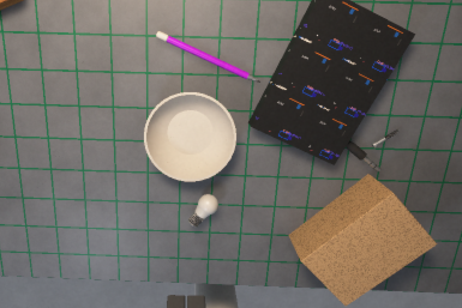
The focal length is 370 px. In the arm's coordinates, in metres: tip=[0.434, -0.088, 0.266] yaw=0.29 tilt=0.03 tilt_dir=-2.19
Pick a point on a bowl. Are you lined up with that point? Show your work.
Bowl: pixel (190, 137)
Spot straight below the gripper: (192, 132)
Offset right in the image ~ -0.003 m
Offset up in the image ~ -0.006 m
Image right, in the arm's axes = (cos(yaw), sin(yaw)) = (cos(0.29), sin(0.29)) = (0.958, 0.286)
Image up, in the arm's axes = (-sin(yaw), cos(yaw)) = (-0.286, 0.958)
Move = offset right * image right + offset up * image up = -0.003 * (0.958, 0.286) + (-0.006) * (-0.286, 0.958) = (-0.001, -0.007) m
Goal = tip + move = (0.434, -0.088) + (-0.001, -0.007) = (0.433, -0.095) m
Distance to move = sqrt((-0.001)**2 + (-0.007)**2) = 0.007 m
Lined up (within 0.02 m)? 0.007 < 0.02, so yes
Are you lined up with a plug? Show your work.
Plug: pixel (361, 155)
Spot straight below the gripper: (192, 132)
Offset right in the image ~ 0.216 m
Offset up in the image ~ -0.025 m
Image right, in the arm's axes = (cos(yaw), sin(yaw)) = (cos(0.29), sin(0.29)) = (0.958, 0.286)
Image up, in the arm's axes = (-sin(yaw), cos(yaw)) = (-0.286, 0.958)
Move = offset right * image right + offset up * image up = 0.216 * (0.958, 0.286) + (-0.025) * (-0.286, 0.958) = (0.214, 0.038) m
Goal = tip + move = (0.434, -0.088) + (0.214, 0.038) = (0.648, -0.050) m
Distance to move = sqrt(0.214**2 + 0.038**2) = 0.217 m
Lined up (within 0.02 m)? 0.217 >= 0.02, so no
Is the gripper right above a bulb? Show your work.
Bulb: pixel (204, 209)
Spot straight below the gripper: (192, 132)
Offset right in the image ~ 0.017 m
Offset up in the image ~ -0.097 m
Image right, in the arm's axes = (cos(yaw), sin(yaw)) = (cos(0.29), sin(0.29)) = (0.958, 0.286)
Image up, in the arm's axes = (-sin(yaw), cos(yaw)) = (-0.286, 0.958)
Move = offset right * image right + offset up * image up = 0.017 * (0.958, 0.286) + (-0.097) * (-0.286, 0.958) = (0.044, -0.088) m
Goal = tip + move = (0.434, -0.088) + (0.044, -0.088) = (0.478, -0.176) m
Distance to move = sqrt(0.044**2 + (-0.088)**2) = 0.098 m
Lined up (within 0.02 m)? 0.098 >= 0.02, so no
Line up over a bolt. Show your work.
Bolt: pixel (383, 139)
Spot straight below the gripper: (192, 132)
Offset right in the image ~ 0.243 m
Offset up in the image ~ -0.006 m
Image right, in the arm's axes = (cos(yaw), sin(yaw)) = (cos(0.29), sin(0.29)) = (0.958, 0.286)
Image up, in the arm's axes = (-sin(yaw), cos(yaw)) = (-0.286, 0.958)
Move = offset right * image right + offset up * image up = 0.243 * (0.958, 0.286) + (-0.006) * (-0.286, 0.958) = (0.235, 0.064) m
Goal = tip + move = (0.434, -0.088) + (0.235, 0.064) = (0.669, -0.024) m
Distance to move = sqrt(0.235**2 + 0.064**2) = 0.244 m
Lined up before the move (within 0.02 m)? 0.244 >= 0.02, so no
